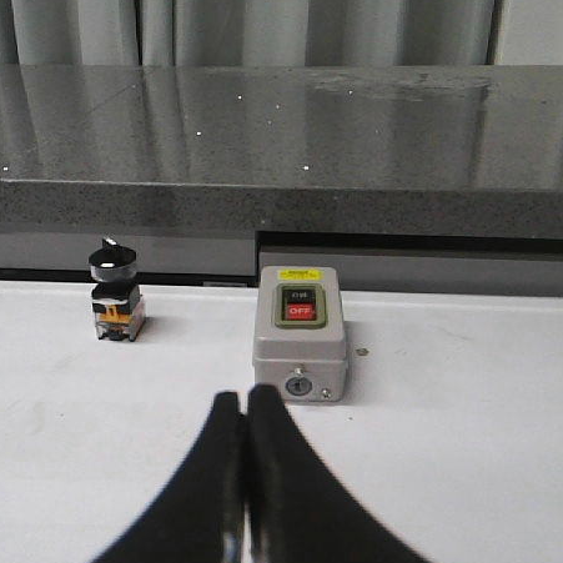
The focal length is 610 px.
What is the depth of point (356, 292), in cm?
52.8
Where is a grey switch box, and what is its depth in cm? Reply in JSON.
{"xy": [298, 341], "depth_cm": 37.4}
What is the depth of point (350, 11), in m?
1.081
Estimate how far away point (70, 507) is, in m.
0.326
